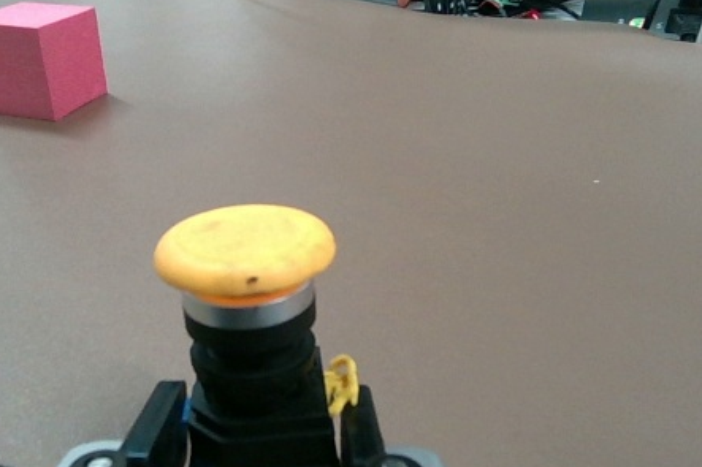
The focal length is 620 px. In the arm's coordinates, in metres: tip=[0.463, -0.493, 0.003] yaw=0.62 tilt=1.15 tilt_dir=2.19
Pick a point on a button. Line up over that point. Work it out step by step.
Button: at (244, 258)
Going straight down, the gripper lands at: (262, 439)
Offset right in the image ≈ -0.001 m
Offset up in the image ≈ -0.012 m, after correcting for the viewing angle (in raw pixels, the point is above the landing spot)
Image right, in the arm's axes = (cos(yaw), sin(yaw)) = (cos(0.62), sin(0.62)) = (0.814, 0.581)
Image up, in the arm's axes = (-sin(yaw), cos(yaw)) = (-0.581, 0.814)
Move = offset right × image right + offset up × image up = -0.001 × (0.814, 0.581) + (-0.012) × (-0.581, 0.814) = (0.006, -0.010) m
Goal = tip + move = (0.463, -0.493) + (0.006, -0.010) = (0.469, -0.503) m
Length of the move = √(0.006² + (-0.010)²) = 0.012 m
Lined up before the move (within 0.02 m)? 0.012 < 0.02, so yes
